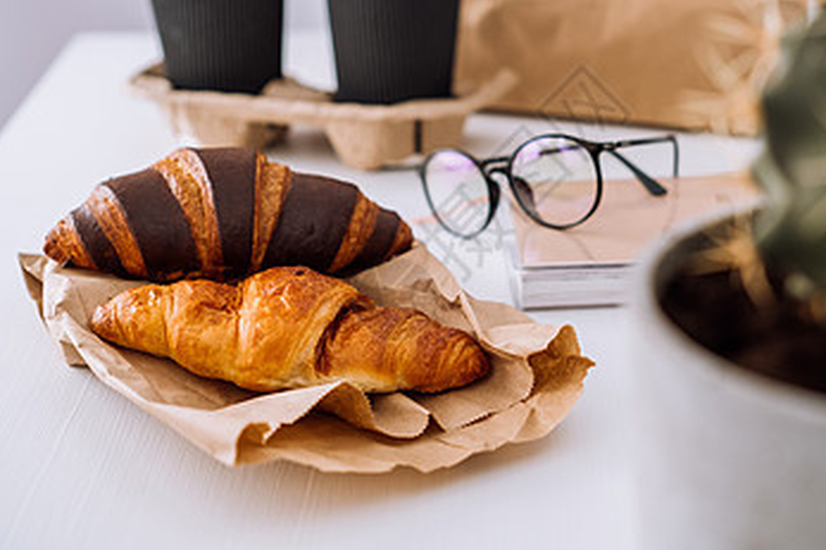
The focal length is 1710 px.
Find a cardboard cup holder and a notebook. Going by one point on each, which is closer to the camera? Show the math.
Cardboard cup holder: pixel (315, 110), depth ≈ 93.6 cm
Notebook: pixel (610, 239), depth ≈ 79.6 cm
Depths: 79.6 < 93.6
Answer: notebook
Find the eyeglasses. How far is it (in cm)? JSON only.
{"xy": [529, 179], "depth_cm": 86.6}
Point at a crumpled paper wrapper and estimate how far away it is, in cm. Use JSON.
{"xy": [339, 408], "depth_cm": 66.3}
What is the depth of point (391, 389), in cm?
67.7
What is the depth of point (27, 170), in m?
0.940
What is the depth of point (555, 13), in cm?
99.9
